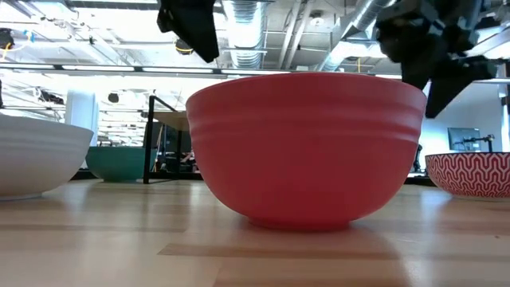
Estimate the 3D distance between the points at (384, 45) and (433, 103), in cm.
10.4
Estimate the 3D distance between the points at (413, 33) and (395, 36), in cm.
7.1
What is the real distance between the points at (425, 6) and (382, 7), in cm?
5.0
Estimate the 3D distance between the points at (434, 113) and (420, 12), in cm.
13.5
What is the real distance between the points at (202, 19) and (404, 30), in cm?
24.2
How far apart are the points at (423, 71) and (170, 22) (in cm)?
32.1
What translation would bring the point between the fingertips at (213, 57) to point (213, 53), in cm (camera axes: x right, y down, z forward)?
0.3, 0.0, -1.6
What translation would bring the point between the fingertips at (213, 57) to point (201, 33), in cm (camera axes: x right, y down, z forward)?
-1.1, -2.0, -3.2
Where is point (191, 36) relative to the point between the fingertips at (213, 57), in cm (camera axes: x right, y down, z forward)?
-3.1, -2.9, 0.0
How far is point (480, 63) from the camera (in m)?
0.340
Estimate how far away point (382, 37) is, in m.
0.368
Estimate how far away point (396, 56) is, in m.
0.389
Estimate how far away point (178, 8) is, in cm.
30.4
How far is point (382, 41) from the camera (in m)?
0.374
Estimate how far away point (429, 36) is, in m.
0.275
